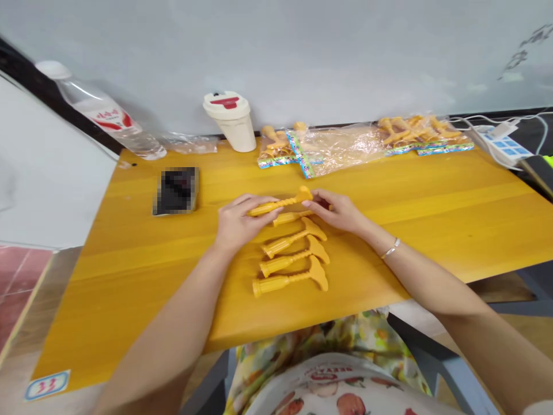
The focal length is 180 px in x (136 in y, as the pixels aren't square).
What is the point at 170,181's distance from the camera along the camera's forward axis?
0.517 metres

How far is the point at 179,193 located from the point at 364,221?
438 millimetres

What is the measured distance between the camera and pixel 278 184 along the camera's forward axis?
0.446 m

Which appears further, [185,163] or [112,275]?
[185,163]

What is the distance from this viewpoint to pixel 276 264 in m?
0.313

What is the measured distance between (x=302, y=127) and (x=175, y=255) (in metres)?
0.482

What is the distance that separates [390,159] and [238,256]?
47.4cm

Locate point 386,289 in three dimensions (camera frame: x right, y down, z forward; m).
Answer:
(0.186, 0.185, 0.280)

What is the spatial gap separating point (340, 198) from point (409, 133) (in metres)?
0.380

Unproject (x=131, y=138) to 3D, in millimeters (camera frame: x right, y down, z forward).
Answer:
(-301, -194, 462)

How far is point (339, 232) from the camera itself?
13.62 inches

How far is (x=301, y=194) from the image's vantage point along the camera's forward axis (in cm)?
28.0

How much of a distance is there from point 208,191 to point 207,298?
284mm

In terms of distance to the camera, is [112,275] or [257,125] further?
[257,125]

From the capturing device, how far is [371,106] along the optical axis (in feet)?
3.038

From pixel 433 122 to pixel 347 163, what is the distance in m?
0.330

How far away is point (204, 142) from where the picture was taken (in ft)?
1.762

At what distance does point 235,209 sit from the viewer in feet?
0.928

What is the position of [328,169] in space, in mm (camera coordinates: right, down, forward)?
(129, -122, 428)

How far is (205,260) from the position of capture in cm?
28.8
